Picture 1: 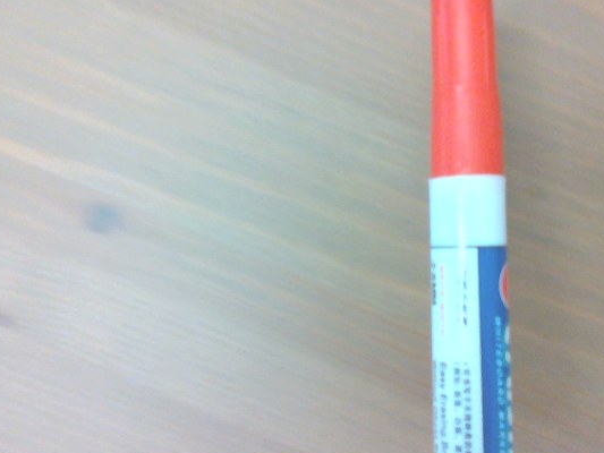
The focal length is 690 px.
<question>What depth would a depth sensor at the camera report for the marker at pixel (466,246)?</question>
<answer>140 millimetres</answer>
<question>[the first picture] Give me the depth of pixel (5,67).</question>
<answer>183 millimetres</answer>
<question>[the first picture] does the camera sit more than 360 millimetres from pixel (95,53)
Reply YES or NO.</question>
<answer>NO</answer>
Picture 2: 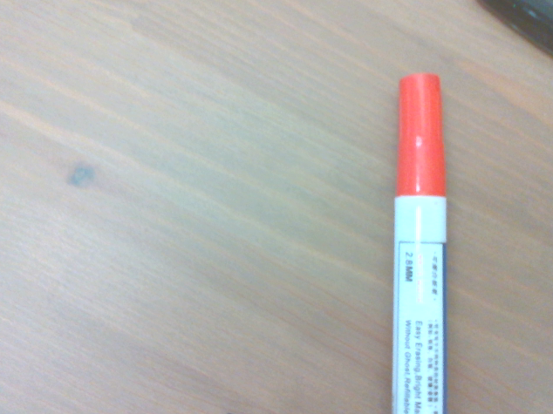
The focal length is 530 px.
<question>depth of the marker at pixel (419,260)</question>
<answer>168 millimetres</answer>
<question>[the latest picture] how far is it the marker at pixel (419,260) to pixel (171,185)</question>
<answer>86 millimetres</answer>
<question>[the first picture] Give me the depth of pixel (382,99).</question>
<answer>175 millimetres</answer>
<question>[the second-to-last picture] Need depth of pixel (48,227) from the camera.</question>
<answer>189 millimetres</answer>
